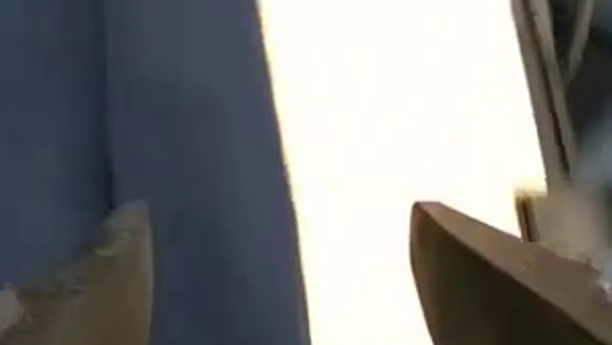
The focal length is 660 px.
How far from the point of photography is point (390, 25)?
0.216m

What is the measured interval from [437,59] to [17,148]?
14.0cm

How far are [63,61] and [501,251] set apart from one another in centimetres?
11.4

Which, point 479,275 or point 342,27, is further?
point 342,27

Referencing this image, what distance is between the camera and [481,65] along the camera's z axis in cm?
23.5

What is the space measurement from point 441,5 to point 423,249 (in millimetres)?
145

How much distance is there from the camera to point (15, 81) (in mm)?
147

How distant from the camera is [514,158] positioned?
0.769ft

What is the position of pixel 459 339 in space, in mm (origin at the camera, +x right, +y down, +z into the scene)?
(21, 23, 95)

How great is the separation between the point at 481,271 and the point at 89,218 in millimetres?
98

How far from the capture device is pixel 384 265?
0.644 ft

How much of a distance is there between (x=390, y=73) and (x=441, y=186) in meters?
0.039

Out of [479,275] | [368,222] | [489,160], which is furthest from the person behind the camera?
[489,160]

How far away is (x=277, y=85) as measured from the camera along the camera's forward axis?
18.8 centimetres

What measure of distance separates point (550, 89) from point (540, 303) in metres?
0.193

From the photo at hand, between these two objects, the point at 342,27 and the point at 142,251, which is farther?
the point at 342,27

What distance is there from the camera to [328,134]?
195 mm

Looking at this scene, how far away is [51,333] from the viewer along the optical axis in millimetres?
63

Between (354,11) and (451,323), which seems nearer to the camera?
(451,323)

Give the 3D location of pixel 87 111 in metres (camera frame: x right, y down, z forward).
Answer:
(-0.054, -0.015, 0.156)

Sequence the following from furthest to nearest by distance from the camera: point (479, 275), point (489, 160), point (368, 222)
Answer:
point (489, 160) → point (368, 222) → point (479, 275)

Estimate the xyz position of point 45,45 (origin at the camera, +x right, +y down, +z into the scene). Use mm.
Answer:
(-64, -31, 153)

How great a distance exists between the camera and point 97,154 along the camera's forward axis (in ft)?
0.509
